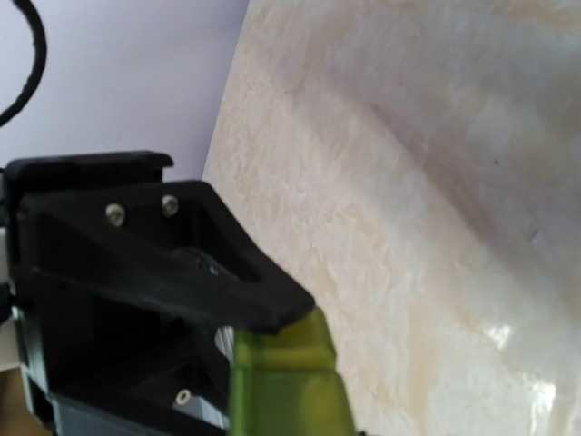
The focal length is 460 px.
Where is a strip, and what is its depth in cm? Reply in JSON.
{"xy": [281, 382], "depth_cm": 9.2}
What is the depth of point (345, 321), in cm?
27.7
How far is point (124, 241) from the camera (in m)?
0.119
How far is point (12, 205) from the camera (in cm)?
13.6
